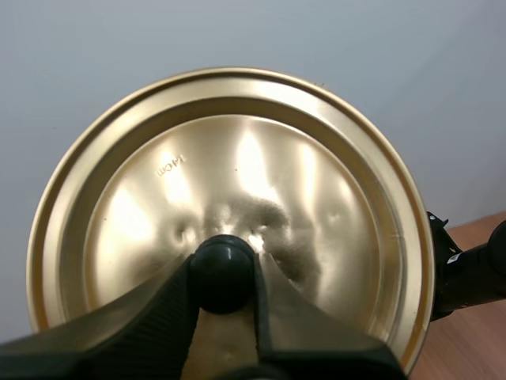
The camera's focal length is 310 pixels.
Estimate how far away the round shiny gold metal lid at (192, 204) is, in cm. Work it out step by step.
Physical span ≈ 16.7 cm
Opposite edges: (46, 188), (430, 231)
Apparent span = √((430 − 46)² + (231 − 188)²) = 386 px
Depth = focal length × physical span ÷ apparent span = 310 × 16.7 ÷ 386 = 13.4 cm
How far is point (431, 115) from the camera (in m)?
0.479
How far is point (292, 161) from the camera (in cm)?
14.6
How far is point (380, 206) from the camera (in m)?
0.138
